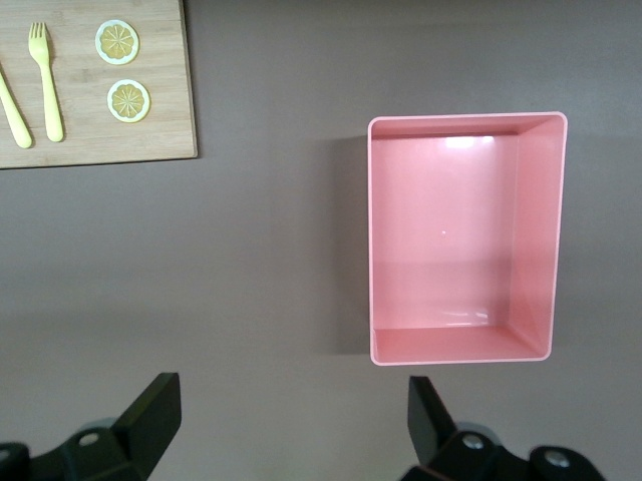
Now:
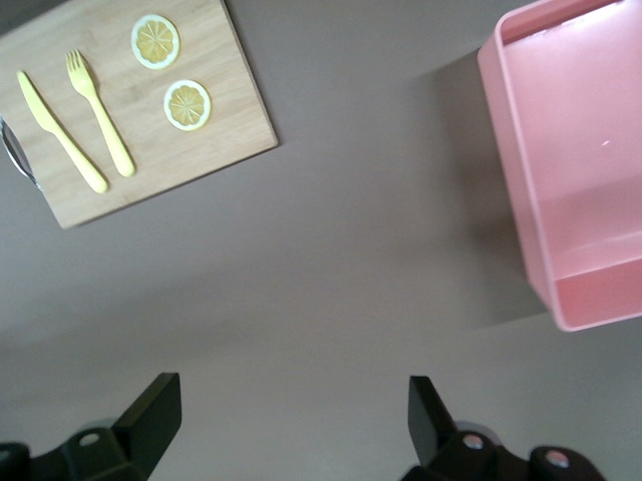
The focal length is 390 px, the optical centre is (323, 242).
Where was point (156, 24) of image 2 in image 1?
[123, 29]
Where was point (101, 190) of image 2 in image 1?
[24, 146]
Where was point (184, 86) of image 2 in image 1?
[130, 85]
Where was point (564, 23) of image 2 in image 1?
[430, 138]
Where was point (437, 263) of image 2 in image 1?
[301, 291]
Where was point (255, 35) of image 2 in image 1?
[203, 66]
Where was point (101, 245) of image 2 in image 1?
[7, 194]
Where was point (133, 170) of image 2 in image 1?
[62, 138]
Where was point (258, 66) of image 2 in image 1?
[199, 90]
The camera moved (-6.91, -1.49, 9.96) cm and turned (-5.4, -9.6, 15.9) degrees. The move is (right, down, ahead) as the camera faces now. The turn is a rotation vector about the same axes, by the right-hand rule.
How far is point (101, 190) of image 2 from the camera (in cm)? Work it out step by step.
Same point in image 1: (24, 146)
Lens distortion: small
With the camera's turn undone = (24, 146) rotated by (5.4, 9.6, -15.9) degrees = (95, 189)
Disparity in x = 95 - 101 = -6 px, too small to triangulate
Estimated depth ~ 51.9 cm
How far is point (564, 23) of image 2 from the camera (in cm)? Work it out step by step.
Same point in image 1: (430, 138)
Lens distortion: small
With the camera's turn undone = (430, 138) rotated by (5.4, 9.6, -15.9) degrees = (467, 53)
Disparity in x = 467 - 564 = -97 px
Pixels from centre = 467 - 323 = 144 px
Depth = (focal length * move right - pixels from centre * move ahead) / disparity = (390 * (-6.91) - 144 * 9.96) / (-97) = (-2694.9 - 1434.24) / (-97) = -4129.14 / (-97) = 42.6 cm
